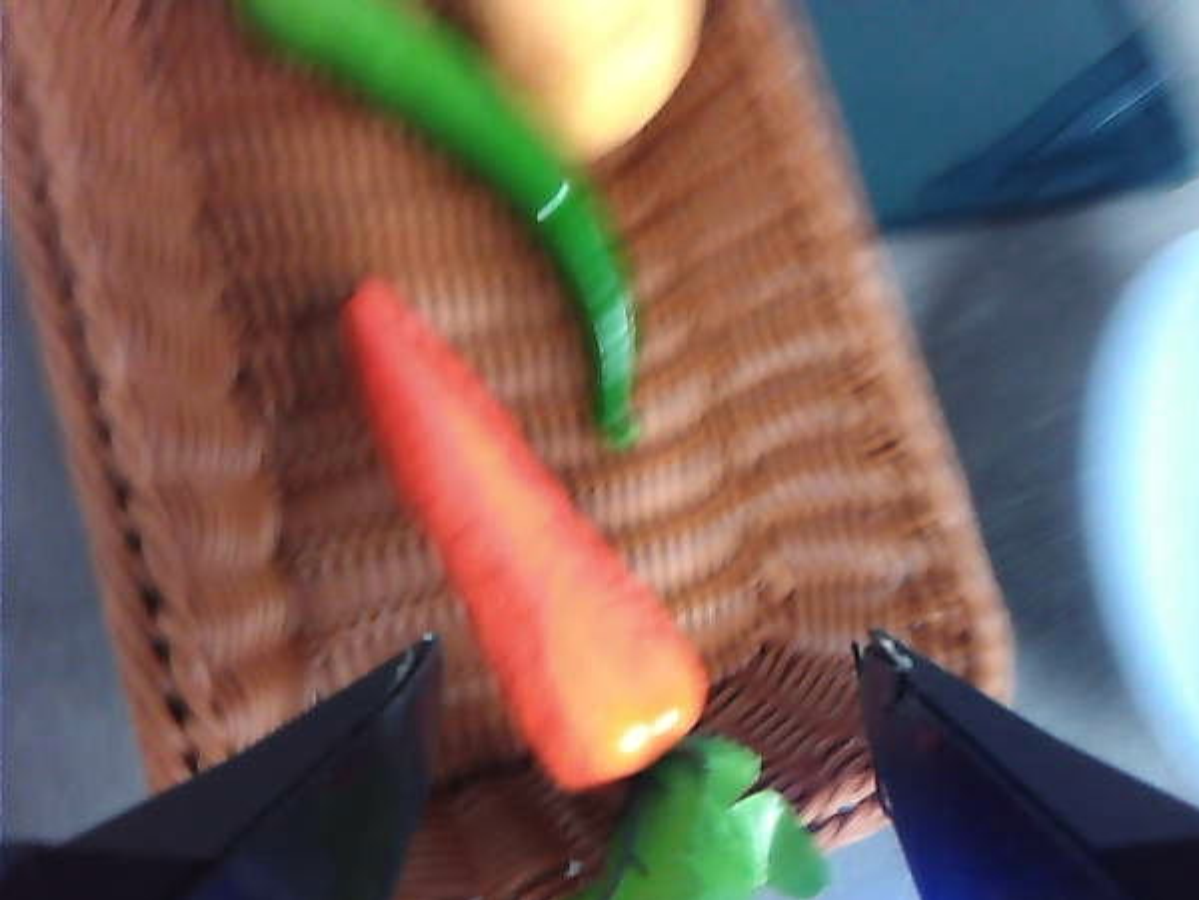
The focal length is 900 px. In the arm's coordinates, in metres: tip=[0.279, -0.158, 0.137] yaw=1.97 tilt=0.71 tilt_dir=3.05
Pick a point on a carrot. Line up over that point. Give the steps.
Carrot: at (510, 551)
Where the gripper would land: (540, 682)
Error right in the image: about -0.006 m
Error up in the image: about 0.029 m
Image right, in the arm's axes = (cos(yaw), sin(yaw)) = (cos(1.97), sin(1.97)) = (-0.389, 0.921)
Image up, in the arm's axes = (-sin(yaw), cos(yaw)) = (-0.921, -0.389)
Move = error right * image right + error up * image up = -0.006 * (-0.389, 0.921) + 0.029 * (-0.921, -0.389) = (-0.024, -0.017) m
New position = tip + move = (0.279, -0.158) + (-0.024, -0.017) = (0.255, -0.175) m
Distance to move = sqrt((-0.024)^2 + (-0.017)^2) = 0.029 m
Lined up to begin with (within 0.02 m)? 0.029 >= 0.02, so no
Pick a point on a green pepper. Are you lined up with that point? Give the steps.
Green pepper: at (500, 171)
Where the gripper would land: (540, 682)
Error right in the image: about -0.008 m
Error up in the image: about 0.136 m
Image right, in the arm's axes = (cos(yaw), sin(yaw)) = (cos(1.97), sin(1.97)) = (-0.389, 0.921)
Image up, in the arm's axes = (-sin(yaw), cos(yaw)) = (-0.921, -0.389)
Move = error right * image right + error up * image up = -0.008 * (-0.389, 0.921) + 0.136 * (-0.921, -0.389) = (-0.122, -0.060) m
New position = tip + move = (0.279, -0.158) + (-0.122, -0.060) = (0.157, -0.218) m
Distance to move = sqrt((-0.122)^2 + (-0.060)^2) = 0.136 m
Lined up (within 0.02 m)? 0.136 >= 0.02, so no
